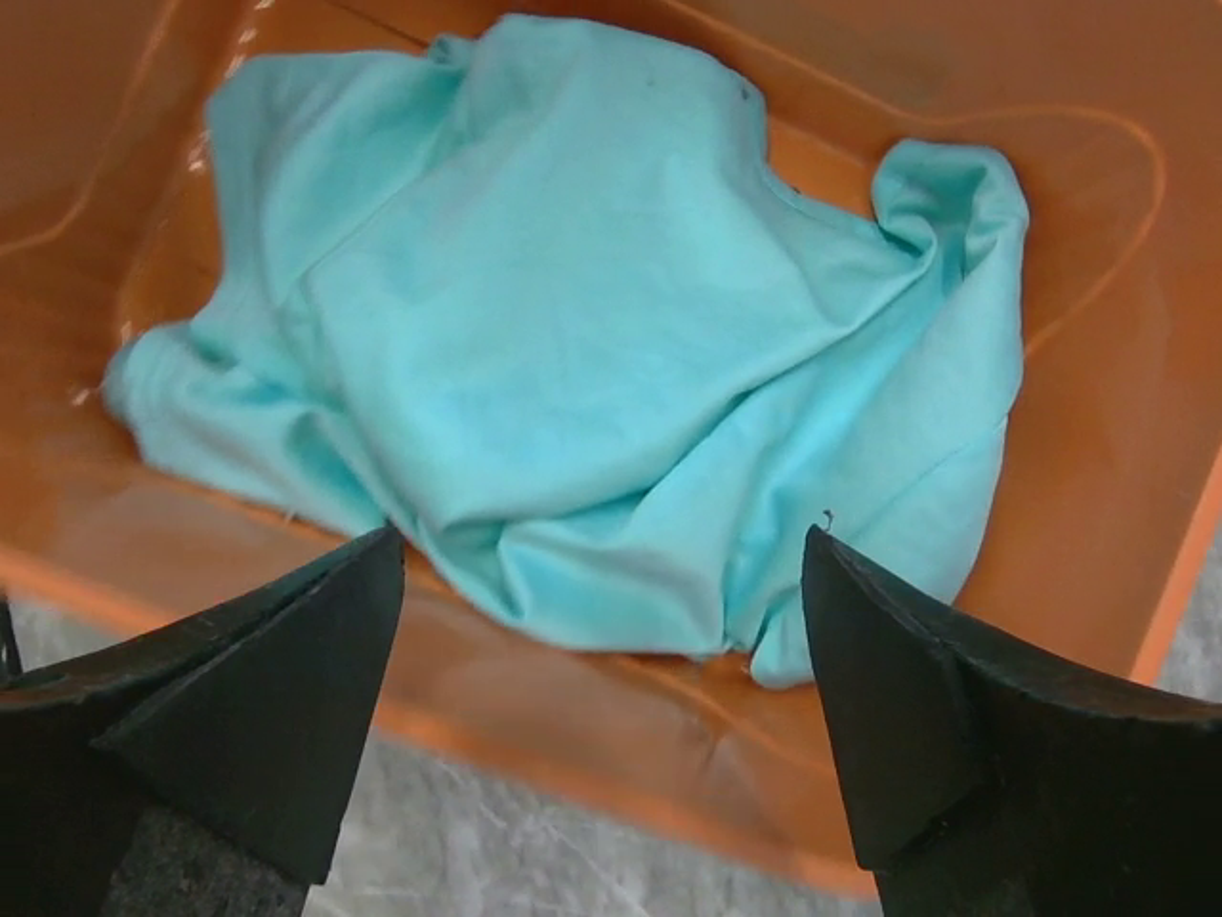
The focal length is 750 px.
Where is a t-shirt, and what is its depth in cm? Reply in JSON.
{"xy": [573, 325], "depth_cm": 27.5}
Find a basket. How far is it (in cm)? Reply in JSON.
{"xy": [1070, 383], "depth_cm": 27.4}
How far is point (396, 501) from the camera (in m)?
0.282
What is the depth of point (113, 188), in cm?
28.2
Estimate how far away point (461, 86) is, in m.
0.297
